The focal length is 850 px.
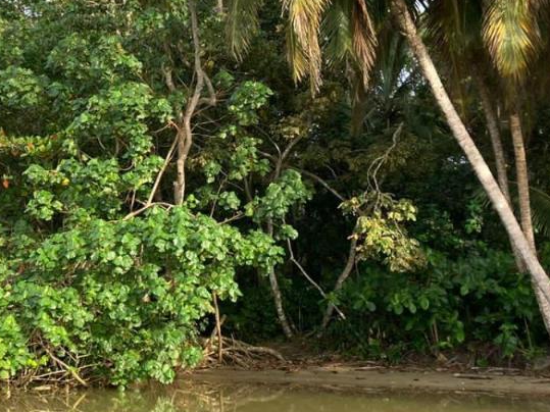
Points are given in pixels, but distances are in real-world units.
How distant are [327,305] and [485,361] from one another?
2612mm

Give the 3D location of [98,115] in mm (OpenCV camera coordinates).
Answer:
(-2235, -1140, 10585)

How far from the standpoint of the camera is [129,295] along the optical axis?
10140mm

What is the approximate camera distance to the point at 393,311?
43.3ft

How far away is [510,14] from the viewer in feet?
34.1

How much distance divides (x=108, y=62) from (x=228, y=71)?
7.14ft

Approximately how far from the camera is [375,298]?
1354 centimetres

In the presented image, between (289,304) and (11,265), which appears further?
(289,304)

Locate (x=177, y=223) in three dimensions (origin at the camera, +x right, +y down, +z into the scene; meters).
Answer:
(-1.14, 0.21, 9.84)

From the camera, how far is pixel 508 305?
41.9 ft

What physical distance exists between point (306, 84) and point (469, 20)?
8.69 feet

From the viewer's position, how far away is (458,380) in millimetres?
12162

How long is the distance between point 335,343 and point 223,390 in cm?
321

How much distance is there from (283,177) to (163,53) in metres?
2.63

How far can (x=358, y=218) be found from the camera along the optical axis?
40.8 ft

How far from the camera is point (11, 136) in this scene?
11840mm

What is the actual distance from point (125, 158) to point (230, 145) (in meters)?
1.88

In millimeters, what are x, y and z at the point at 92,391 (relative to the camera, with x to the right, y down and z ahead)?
(-2360, 2386, 11001)

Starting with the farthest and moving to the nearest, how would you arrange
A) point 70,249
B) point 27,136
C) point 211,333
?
point 211,333, point 27,136, point 70,249

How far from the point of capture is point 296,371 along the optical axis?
13032 mm

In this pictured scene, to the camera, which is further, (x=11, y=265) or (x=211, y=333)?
(x=211, y=333)

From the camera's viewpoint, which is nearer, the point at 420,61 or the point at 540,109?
the point at 420,61

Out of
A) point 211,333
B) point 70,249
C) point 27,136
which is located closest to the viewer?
point 70,249
